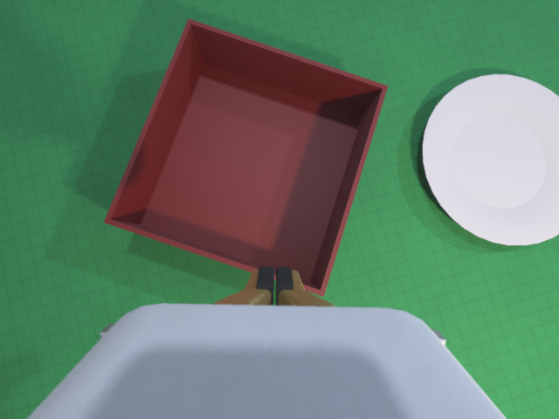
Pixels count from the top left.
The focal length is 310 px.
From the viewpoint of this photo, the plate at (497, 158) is 319 mm away.
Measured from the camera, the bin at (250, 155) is 309 mm away.
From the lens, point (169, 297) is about 292 mm away.
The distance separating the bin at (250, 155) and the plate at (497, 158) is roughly 254 mm.
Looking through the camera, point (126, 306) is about 289 mm away.
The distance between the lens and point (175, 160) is 305 mm.
